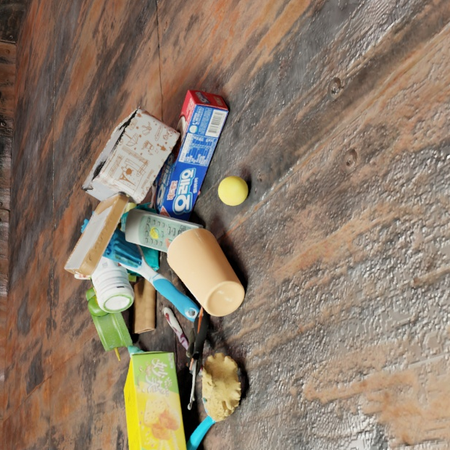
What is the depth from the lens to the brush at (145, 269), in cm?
111.7
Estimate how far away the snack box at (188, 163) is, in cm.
105.1
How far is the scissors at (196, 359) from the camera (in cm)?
90.4
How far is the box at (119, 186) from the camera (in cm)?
105.2
